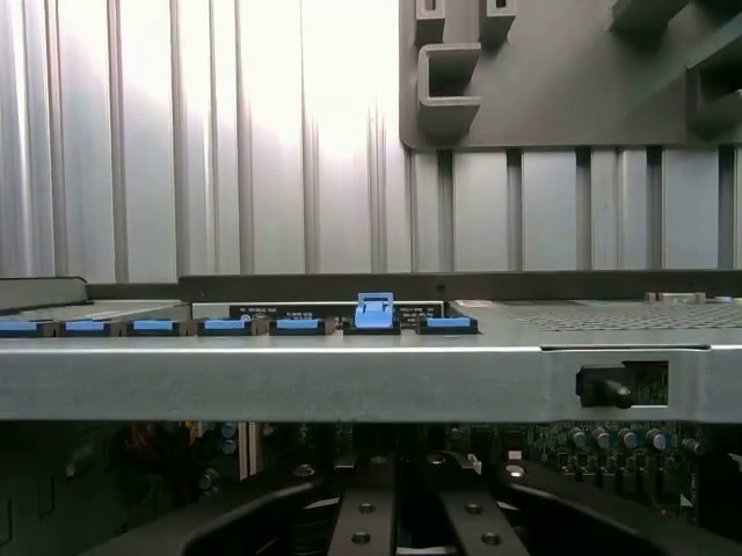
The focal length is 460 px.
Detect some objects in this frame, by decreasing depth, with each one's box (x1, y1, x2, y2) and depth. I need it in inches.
1. grey plastic panel: [453, 152, 509, 272]; 10.4 in
2. grey plastic panel: [523, 152, 577, 271]; 10.3 in
3. grey plastic panel: [590, 151, 619, 270]; 10.2 in
4. grey plastic panel: [617, 149, 652, 269]; 10.2 in
5. grey plastic panel: [662, 149, 719, 269]; 10.1 in
6. grey plastic panel: [400, 0, 742, 149]; 10.1 in
7. blue latch: [354, 293, 394, 329]; 5.3 in
8. blue latch: [65, 320, 104, 332]; 4.9 in
9. blue latch: [132, 320, 174, 331]; 4.9 in
10. blue latch: [204, 320, 248, 330]; 4.9 in
11. blue latch: [276, 319, 320, 330]; 4.9 in
12. blue latch: [427, 317, 472, 328]; 4.8 in
13. grey metal server chassis: [0, 303, 742, 423]; 3.9 in
14. black plastic latch: [576, 365, 634, 409]; 3.7 in

